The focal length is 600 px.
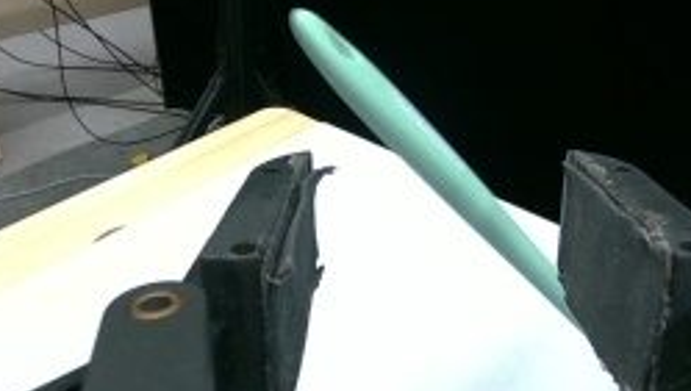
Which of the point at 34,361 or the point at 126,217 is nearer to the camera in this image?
the point at 34,361

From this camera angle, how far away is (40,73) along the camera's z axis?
2.099 m

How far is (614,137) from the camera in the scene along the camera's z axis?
1082 millimetres

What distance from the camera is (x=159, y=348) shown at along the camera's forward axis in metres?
0.064

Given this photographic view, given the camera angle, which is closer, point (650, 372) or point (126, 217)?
point (650, 372)

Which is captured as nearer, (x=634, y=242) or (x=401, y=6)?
(x=634, y=242)

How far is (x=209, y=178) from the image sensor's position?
55.6 cm

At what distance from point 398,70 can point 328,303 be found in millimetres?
970

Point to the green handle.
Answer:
(414, 137)

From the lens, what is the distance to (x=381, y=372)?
0.368 meters

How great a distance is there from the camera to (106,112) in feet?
6.281

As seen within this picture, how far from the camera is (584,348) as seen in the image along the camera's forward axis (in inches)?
15.44

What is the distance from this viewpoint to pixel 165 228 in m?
0.466

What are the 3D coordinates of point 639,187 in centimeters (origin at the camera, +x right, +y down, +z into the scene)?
(4.5, -0.1, 8.9)

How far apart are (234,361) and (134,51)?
2.113 m

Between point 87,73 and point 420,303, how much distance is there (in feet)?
6.627

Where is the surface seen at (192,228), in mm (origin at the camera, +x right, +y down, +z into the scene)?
(-114, 24, 468)

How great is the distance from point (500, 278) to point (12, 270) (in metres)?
0.349
